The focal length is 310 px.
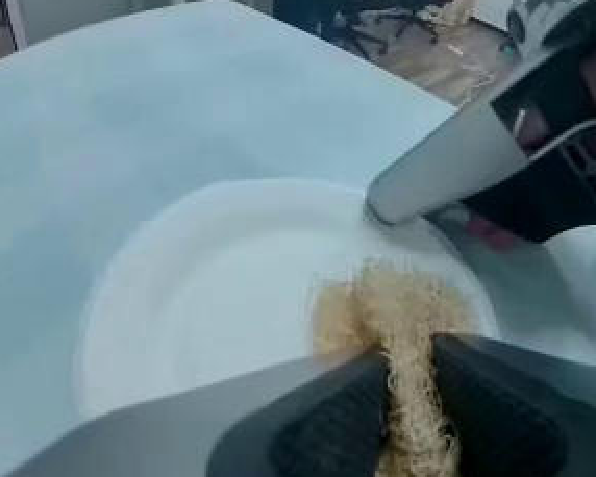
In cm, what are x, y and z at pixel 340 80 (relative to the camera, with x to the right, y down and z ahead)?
(3.1, -13.5, 24.7)

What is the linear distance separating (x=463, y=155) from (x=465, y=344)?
6.9 cm

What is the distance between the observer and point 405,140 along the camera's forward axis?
203 millimetres

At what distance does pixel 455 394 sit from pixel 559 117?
0.106 metres

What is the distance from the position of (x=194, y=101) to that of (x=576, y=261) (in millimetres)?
276

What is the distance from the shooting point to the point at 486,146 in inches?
3.72

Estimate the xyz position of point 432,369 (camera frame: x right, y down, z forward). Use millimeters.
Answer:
(43, 47, 100)

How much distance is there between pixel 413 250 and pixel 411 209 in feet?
0.076

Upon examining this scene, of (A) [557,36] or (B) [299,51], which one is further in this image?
(B) [299,51]

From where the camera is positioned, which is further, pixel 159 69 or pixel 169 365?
pixel 159 69

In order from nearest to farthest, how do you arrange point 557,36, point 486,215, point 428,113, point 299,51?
point 557,36 → point 486,215 → point 428,113 → point 299,51

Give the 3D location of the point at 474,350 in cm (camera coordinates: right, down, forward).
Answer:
(5.1, 3.7, 8.4)

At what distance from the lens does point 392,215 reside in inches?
5.71

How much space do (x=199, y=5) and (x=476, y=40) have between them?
3366mm

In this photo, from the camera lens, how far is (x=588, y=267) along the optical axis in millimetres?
143

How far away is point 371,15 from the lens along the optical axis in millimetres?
2310

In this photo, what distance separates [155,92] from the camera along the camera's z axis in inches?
8.41

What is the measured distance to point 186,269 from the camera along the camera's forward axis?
139 millimetres

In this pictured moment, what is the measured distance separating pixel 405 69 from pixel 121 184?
87.85 inches

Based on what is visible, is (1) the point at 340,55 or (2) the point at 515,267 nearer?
(2) the point at 515,267

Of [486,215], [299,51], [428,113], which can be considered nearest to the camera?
[486,215]

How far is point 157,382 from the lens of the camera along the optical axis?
0.114 meters

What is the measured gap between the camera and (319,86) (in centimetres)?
23.8
